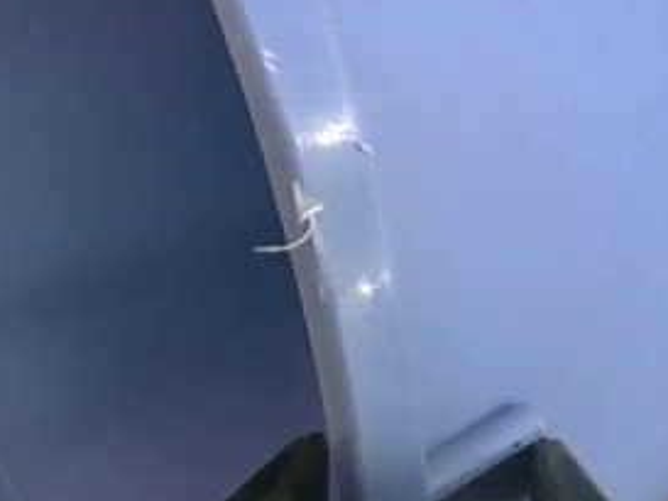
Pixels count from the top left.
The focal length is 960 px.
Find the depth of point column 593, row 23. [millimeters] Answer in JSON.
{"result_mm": 139}
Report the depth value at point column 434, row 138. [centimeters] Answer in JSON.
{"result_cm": 11.9}
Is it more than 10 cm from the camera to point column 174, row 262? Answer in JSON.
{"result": true}
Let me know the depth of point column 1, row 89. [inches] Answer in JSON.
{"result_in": 9.9}
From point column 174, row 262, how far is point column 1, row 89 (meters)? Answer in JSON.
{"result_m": 0.058}
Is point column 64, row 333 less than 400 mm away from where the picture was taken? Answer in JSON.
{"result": true}
